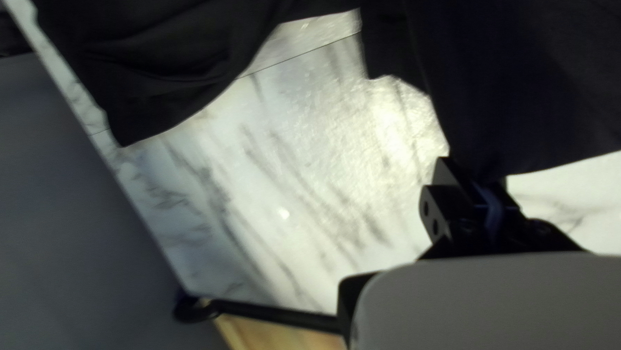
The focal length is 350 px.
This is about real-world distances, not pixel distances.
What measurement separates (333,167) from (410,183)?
7.3 cm

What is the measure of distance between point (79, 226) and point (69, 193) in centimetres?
5.1

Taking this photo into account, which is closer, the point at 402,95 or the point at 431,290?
the point at 431,290

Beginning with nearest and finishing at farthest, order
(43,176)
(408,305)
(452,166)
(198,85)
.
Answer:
(408,305)
(452,166)
(198,85)
(43,176)

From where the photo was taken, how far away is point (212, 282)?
56.0 centimetres

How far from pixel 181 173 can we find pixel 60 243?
216mm

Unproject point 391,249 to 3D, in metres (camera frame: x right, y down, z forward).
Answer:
(0.079, 0.066, 0.347)

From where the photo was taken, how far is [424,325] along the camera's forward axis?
0.07 metres

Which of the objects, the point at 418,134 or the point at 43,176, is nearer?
the point at 418,134

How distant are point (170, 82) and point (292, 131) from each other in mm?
132

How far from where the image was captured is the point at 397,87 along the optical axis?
0.866ft

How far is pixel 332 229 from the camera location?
373 millimetres

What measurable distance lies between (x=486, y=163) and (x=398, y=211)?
0.19 metres

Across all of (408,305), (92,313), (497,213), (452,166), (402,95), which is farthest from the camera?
(92,313)

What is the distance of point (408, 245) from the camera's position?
334 mm

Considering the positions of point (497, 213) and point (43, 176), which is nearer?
point (497, 213)

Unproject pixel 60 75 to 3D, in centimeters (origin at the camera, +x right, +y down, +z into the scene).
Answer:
(-33.8, -14.4, 46.8)

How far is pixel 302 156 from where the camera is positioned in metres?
0.34

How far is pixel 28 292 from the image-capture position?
18.19 inches

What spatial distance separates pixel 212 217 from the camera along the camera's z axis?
468mm

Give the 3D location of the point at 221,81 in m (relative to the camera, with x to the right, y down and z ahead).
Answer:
(-0.082, -0.092, 0.318)

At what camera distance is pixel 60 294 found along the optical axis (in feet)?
1.61

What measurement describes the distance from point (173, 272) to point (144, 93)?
1.218 feet
